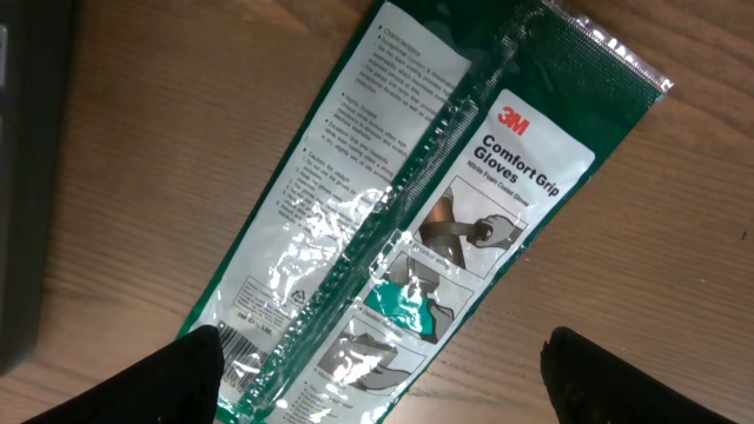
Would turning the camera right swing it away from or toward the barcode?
Away from.
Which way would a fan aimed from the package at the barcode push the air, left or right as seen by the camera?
Left.
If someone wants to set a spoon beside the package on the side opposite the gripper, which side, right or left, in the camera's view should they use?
Right.
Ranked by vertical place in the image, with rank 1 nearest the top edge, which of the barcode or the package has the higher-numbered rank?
The barcode.
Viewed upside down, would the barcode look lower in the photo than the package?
No.
